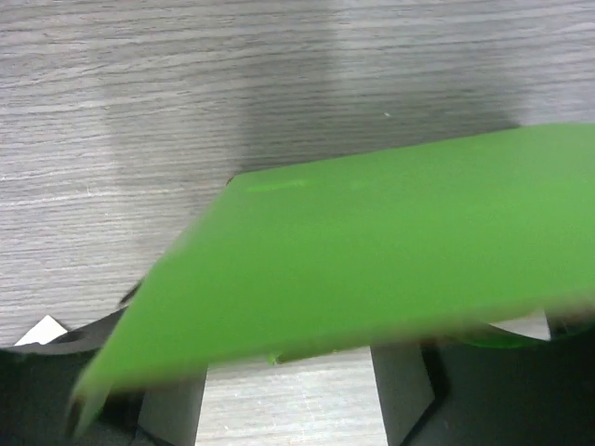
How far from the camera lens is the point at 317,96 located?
0.477ft

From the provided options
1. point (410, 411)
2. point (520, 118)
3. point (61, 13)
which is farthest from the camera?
point (520, 118)

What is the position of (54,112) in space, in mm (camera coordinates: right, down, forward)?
(-95, -44, 141)

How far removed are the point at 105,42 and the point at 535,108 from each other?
0.571 feet

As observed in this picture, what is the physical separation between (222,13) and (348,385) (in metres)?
0.19

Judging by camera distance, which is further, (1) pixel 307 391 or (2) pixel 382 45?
(1) pixel 307 391

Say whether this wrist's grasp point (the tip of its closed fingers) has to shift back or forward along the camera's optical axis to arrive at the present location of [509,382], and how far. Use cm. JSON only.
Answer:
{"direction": "back", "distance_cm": 9.6}

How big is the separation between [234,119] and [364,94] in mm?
53

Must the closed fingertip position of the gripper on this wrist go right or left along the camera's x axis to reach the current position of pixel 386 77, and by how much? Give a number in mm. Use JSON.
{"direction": "right", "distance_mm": 38}

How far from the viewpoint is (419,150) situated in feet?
0.46

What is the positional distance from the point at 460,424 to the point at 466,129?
0.12m

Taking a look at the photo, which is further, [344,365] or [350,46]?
[344,365]

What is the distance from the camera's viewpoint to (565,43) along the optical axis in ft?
0.47

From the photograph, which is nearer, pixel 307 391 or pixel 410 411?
pixel 410 411

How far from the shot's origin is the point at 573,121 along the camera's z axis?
15.6cm

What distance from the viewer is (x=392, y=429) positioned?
10.7 centimetres

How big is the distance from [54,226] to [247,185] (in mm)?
93

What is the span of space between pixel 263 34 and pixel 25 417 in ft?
0.44

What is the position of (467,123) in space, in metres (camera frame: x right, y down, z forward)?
(0.071, -0.043, 0.153)

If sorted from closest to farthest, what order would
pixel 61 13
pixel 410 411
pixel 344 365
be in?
pixel 410 411, pixel 61 13, pixel 344 365

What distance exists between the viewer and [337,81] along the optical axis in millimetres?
144

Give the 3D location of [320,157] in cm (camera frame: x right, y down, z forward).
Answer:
(0.9, -2.9, 15.5)

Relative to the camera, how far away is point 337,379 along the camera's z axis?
0.654 feet

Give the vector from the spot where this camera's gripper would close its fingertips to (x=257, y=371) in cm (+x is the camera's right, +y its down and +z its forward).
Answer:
(-1.8, 5.9, 4.4)

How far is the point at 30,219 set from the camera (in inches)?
6.13

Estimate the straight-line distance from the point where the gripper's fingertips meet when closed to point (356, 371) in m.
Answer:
0.09

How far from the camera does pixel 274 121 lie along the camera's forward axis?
0.485ft
